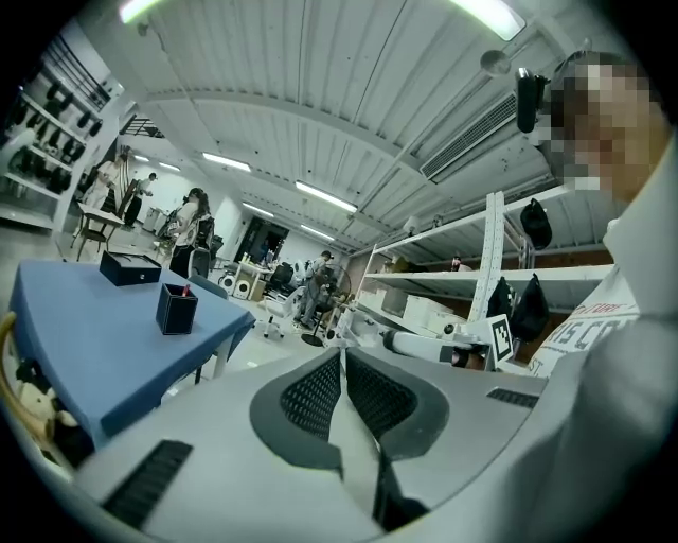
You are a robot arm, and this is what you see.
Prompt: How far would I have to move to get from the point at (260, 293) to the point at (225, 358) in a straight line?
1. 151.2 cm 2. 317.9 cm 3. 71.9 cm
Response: 2

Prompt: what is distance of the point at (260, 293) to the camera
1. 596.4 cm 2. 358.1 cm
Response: 2

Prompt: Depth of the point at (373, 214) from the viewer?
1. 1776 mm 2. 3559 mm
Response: 2

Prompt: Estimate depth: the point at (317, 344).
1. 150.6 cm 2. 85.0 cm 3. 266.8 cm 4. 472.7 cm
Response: 3

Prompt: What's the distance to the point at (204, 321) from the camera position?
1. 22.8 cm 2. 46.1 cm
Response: 2

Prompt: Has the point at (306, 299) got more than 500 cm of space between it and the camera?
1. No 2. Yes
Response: 1

